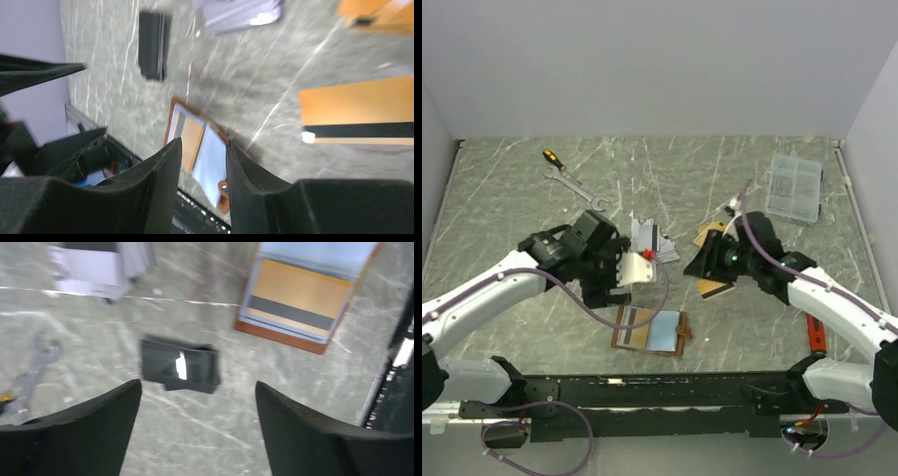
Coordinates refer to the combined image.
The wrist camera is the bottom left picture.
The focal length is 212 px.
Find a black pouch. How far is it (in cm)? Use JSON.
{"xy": [179, 370], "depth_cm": 26.9}
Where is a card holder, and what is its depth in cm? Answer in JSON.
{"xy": [161, 363], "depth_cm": 27.3}
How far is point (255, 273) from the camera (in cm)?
21.3
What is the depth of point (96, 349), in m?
0.31
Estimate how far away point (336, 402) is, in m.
0.25
